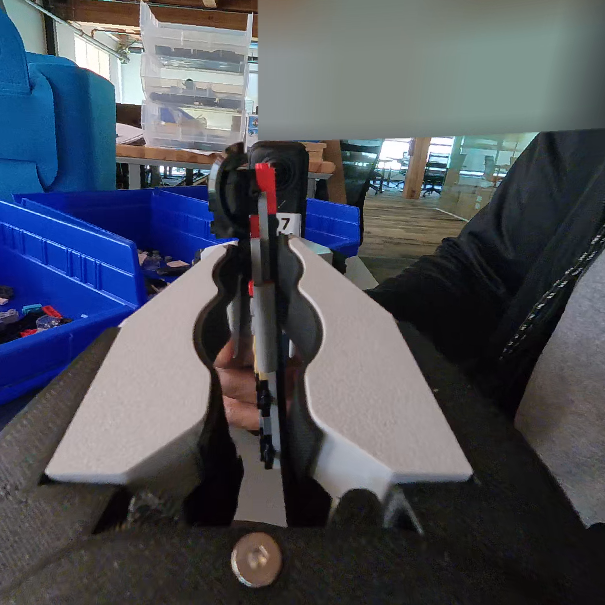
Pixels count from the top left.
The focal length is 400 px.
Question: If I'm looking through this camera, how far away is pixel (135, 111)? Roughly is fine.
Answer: approximately 2.19 m

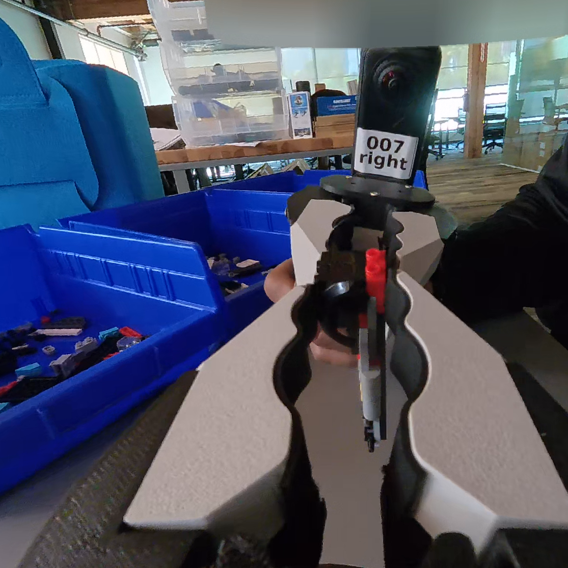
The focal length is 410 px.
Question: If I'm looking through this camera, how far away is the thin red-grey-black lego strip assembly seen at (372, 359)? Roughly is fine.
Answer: approximately 0.14 m

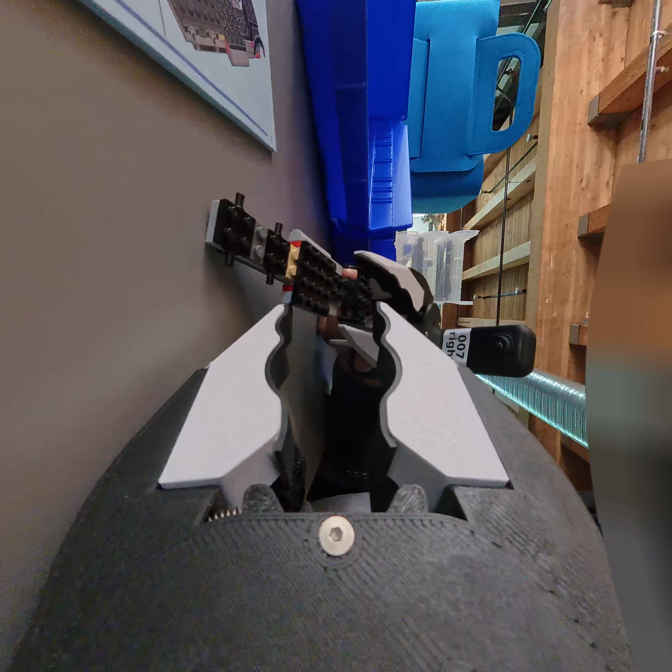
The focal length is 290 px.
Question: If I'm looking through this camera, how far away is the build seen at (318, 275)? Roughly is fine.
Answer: approximately 0.16 m

